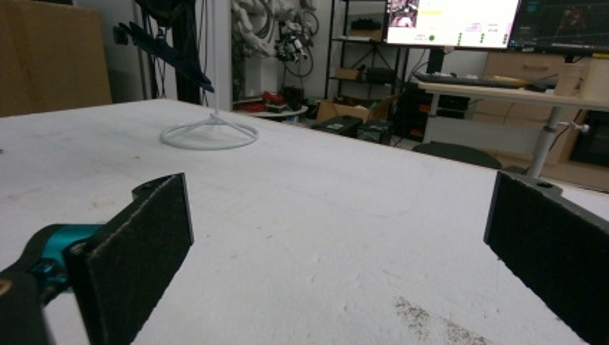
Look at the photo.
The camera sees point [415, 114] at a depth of 281 centimetres.
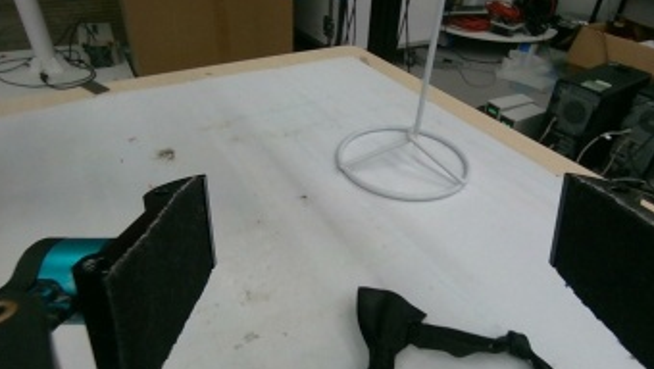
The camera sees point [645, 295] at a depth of 7 centimetres.
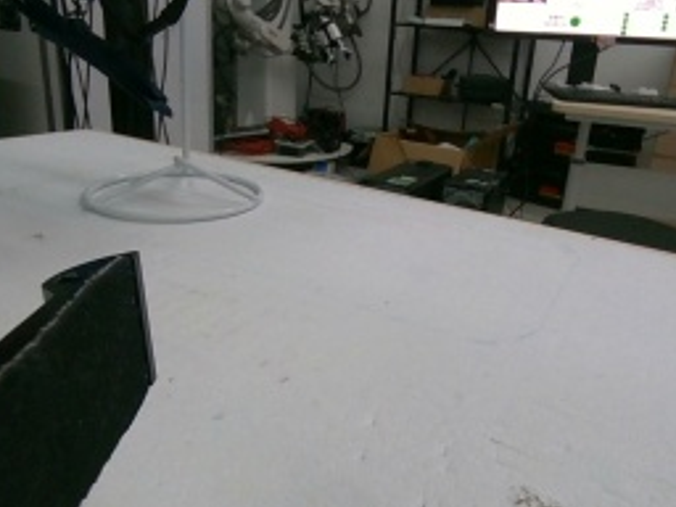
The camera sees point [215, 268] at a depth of 34 centimetres.
